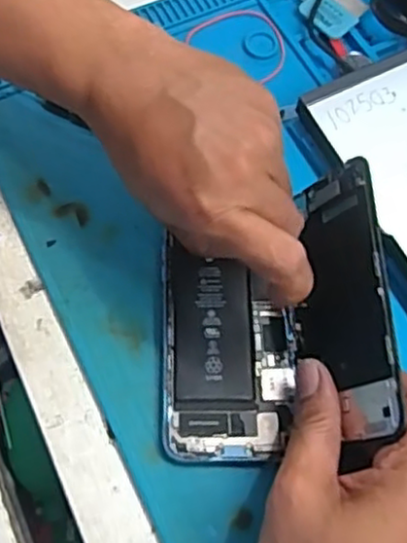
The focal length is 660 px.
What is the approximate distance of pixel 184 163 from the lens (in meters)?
0.304

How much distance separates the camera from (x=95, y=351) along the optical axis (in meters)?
0.380

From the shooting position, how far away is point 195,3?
474 mm

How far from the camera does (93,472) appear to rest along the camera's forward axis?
1.185 ft

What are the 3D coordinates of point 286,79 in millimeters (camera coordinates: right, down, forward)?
(58, -136, 453)

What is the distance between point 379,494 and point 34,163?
268 millimetres

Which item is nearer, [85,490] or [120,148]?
[120,148]

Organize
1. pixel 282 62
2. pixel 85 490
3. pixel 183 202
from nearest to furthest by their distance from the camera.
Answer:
pixel 183 202
pixel 85 490
pixel 282 62

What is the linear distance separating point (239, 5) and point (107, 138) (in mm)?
211

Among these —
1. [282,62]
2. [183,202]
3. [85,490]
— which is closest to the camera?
[183,202]

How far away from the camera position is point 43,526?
44.0 cm

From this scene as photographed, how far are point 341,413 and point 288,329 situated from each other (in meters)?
0.062

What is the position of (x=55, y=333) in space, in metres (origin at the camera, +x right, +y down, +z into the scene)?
(-0.084, 0.033, 0.383)

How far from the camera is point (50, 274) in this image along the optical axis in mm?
392

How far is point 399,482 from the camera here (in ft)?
0.969

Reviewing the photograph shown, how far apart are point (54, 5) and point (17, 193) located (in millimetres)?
136

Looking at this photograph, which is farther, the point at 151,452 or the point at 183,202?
the point at 151,452

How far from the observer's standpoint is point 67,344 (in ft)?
1.250

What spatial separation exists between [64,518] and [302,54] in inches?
13.49

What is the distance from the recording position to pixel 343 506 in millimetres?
298

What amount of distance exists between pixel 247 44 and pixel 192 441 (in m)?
0.268

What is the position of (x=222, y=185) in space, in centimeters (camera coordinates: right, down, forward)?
(0.9, -4.0, 30.0)

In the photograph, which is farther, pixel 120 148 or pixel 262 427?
pixel 262 427
